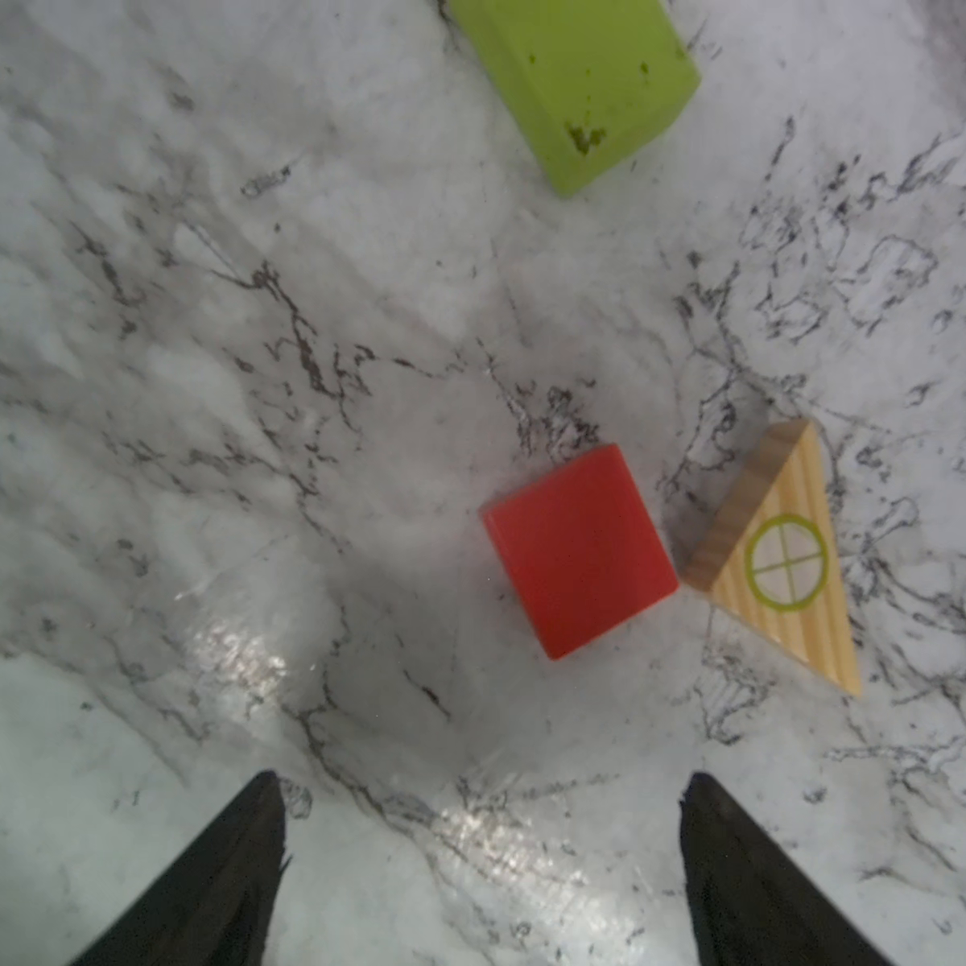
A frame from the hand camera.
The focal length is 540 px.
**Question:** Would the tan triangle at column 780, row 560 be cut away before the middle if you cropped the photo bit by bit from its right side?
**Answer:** yes

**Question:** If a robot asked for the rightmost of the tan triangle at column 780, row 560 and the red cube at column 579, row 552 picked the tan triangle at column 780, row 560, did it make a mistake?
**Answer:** no

